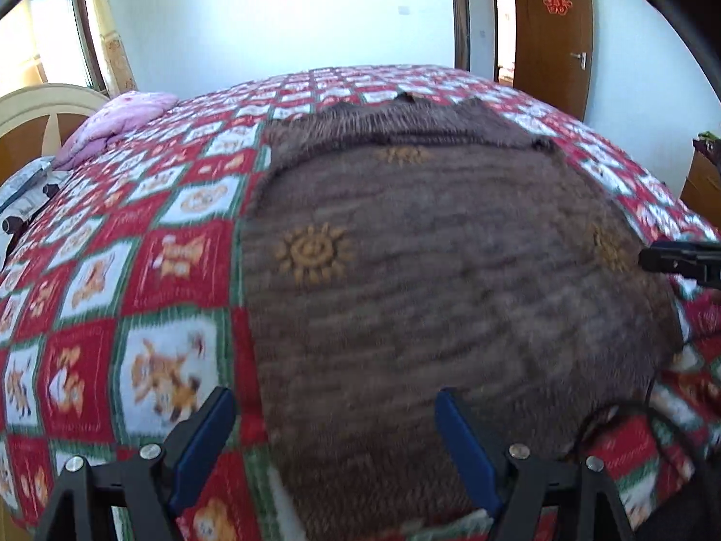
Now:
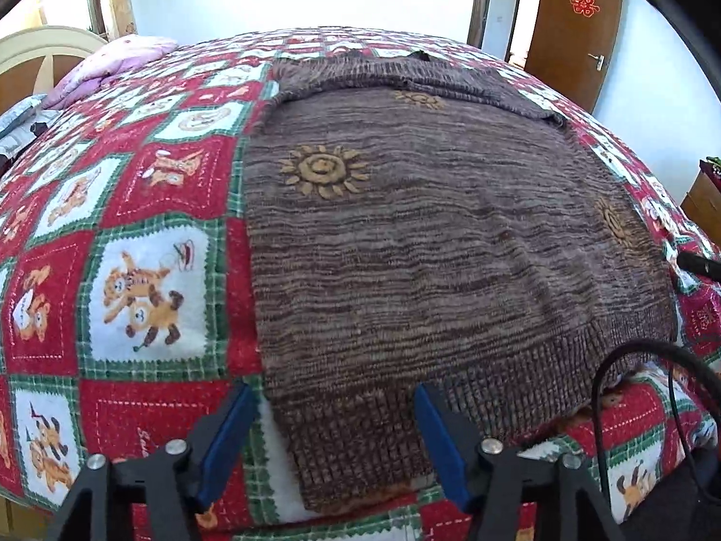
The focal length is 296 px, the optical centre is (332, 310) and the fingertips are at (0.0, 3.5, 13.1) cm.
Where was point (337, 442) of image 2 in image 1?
[333, 498]
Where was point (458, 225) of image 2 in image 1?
[438, 293]
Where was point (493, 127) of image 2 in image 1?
[476, 172]
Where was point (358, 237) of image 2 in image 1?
[346, 317]
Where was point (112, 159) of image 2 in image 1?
[123, 243]
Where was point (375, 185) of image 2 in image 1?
[360, 262]
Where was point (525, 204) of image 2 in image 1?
[508, 254]
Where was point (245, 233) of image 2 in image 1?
[247, 322]
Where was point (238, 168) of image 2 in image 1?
[238, 255]
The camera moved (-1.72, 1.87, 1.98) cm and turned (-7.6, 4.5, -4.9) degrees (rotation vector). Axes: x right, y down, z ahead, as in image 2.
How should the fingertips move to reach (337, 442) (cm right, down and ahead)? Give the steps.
Match in image 1: (333, 498)
Lens distortion: large, but it has little effect on this depth
Corrected for the turn = (333, 498) rotated by (7.6, -4.5, 4.9) degrees = (297, 446)
Parallax in x = 297 − 337 = -40 px
Pixels from centre = 297 − 332 = -35 px
Depth = (focal length × move right − pixels from centre × move ahead) ÷ parallax = (296 × (-1.72) − (-35) × 1.98) ÷ (-40) = (-509.12 − (-69.3)) ÷ (-40) = -439.82 ÷ (-40) = 11.0 cm
Right of the camera ≈ 0.2 cm
Down from the camera ≈ 5.3 cm
From the fingertips = (right, down, depth) − fingertips = (0.2, 5.3, 11.0) − (0.0, 3.5, 13.1) = (0.2, 1.8, -2.1) cm
Between the fingers? maybe
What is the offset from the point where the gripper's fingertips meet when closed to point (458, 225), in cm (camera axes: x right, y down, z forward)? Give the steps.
Match in image 1: (438, 293)
Lens distortion: too large to triangulate
Depth ≈ 14.2 cm
Right of the camera ≈ 6.7 cm
Down from the camera ≈ -4.5 cm
From the fingertips = (right, down, depth) − fingertips = (6.7, -4.5, 14.2) − (0.0, 3.5, 13.1) = (6.7, -8.0, 1.1) cm
Between the fingers? no
